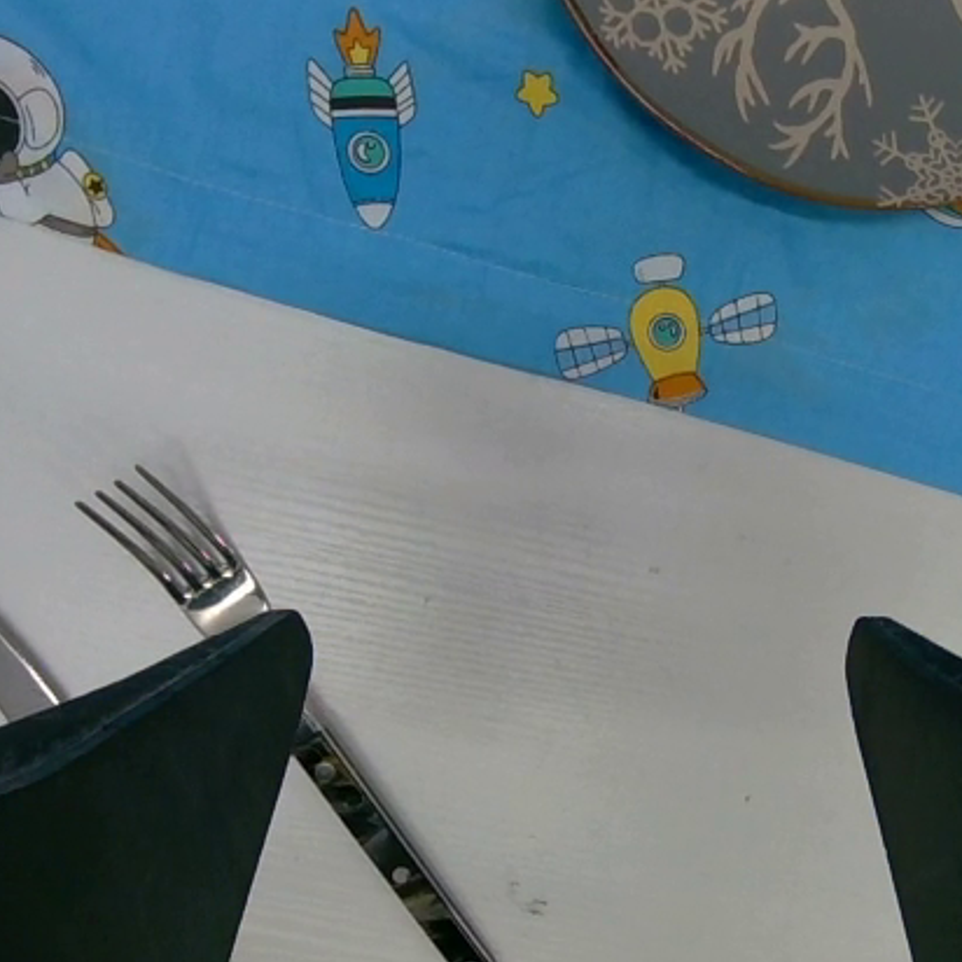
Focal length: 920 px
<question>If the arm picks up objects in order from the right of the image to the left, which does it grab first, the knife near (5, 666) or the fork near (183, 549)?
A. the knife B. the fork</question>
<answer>B. the fork</answer>
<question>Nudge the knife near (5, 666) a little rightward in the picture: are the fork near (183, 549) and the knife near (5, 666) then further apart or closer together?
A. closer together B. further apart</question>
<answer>A. closer together</answer>
